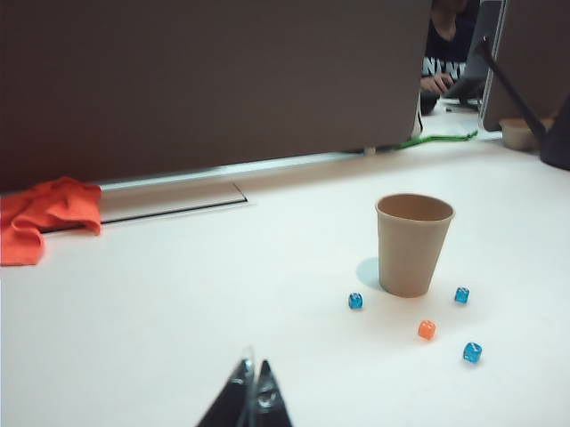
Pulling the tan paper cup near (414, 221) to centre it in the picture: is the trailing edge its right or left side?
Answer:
Right.
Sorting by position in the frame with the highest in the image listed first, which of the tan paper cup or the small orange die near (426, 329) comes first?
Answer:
The tan paper cup.
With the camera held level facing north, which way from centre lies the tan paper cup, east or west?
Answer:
East.
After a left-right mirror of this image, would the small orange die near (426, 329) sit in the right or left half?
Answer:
Left.
